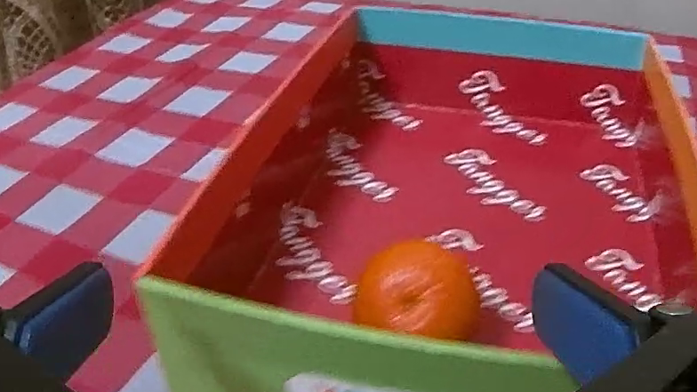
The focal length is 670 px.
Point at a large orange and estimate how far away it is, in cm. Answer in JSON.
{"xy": [416, 287], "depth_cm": 19.4}
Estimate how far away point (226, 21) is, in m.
0.529
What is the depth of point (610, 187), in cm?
29.6
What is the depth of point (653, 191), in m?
0.275
